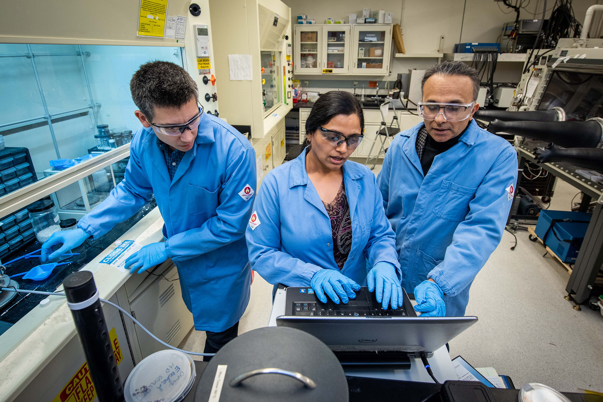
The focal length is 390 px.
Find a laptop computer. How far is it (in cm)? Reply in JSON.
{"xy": [368, 324], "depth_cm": 69.6}
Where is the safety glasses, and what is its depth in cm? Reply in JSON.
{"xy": [446, 112], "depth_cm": 112.6}
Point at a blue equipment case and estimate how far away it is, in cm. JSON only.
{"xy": [562, 232], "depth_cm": 220.1}
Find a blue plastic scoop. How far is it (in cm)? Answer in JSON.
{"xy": [39, 271], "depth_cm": 114.5}
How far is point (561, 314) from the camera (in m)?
1.967
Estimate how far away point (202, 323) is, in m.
1.448
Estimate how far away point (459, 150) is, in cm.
116.2
